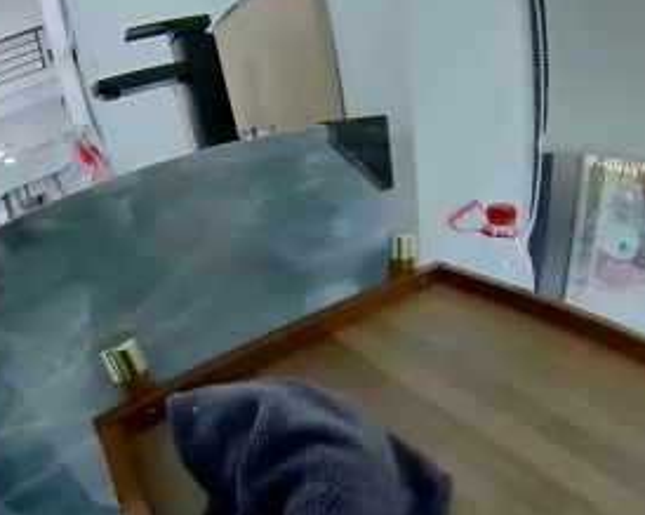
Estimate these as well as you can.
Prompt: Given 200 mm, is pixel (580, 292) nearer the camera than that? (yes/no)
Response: no

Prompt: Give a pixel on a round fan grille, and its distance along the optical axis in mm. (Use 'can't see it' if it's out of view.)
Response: can't see it

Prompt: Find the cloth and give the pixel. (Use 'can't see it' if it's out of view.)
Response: (295, 464)

